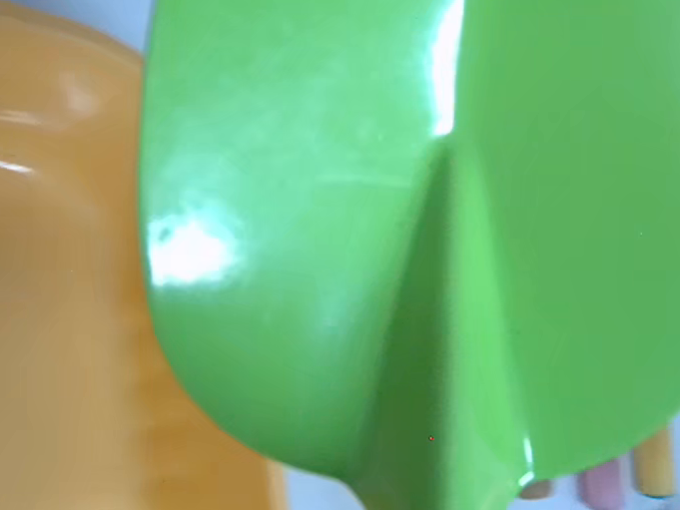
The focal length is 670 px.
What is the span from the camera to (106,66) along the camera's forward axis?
0.193 metres

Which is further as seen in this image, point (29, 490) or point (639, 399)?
point (29, 490)

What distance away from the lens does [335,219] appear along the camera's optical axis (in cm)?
7.7

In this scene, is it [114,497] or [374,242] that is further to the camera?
[114,497]

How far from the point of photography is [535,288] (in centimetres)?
8.0

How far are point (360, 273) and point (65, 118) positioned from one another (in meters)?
0.166

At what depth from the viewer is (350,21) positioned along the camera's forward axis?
7.3cm

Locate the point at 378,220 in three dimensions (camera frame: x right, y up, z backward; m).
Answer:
(0.005, 0.004, -0.078)

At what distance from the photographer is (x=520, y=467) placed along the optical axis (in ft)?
0.261

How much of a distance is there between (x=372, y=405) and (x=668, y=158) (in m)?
0.045

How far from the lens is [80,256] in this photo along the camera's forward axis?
237 millimetres

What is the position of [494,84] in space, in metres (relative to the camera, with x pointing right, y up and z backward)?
(0.018, 0.018, -0.076)

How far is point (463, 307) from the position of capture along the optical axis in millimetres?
77

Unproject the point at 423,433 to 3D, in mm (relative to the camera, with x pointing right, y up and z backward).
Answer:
(10, -19, -75)

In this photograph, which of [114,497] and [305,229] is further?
[114,497]

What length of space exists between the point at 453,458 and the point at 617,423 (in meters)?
0.023

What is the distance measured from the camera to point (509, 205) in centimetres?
7.9

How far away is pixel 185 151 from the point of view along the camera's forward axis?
0.074 m

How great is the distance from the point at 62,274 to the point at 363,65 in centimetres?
18.4

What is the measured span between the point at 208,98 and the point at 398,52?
21mm
